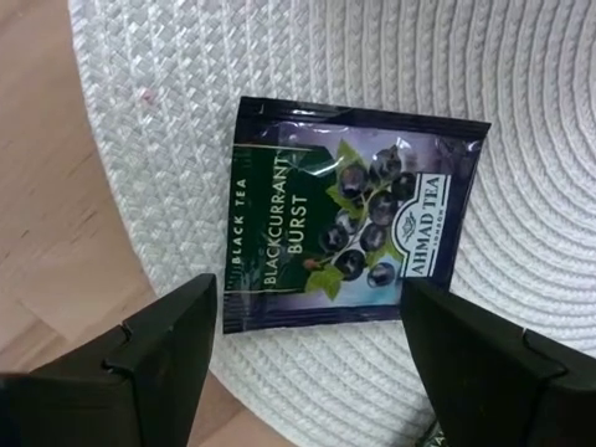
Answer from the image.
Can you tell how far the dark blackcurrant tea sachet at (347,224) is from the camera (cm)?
11.5 cm
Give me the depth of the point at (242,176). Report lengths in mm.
104 mm
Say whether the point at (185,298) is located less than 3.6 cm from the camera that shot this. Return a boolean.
false
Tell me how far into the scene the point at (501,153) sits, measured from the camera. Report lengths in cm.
13.5 cm
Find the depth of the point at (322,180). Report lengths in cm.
11.0 cm
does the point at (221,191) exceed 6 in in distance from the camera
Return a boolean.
false
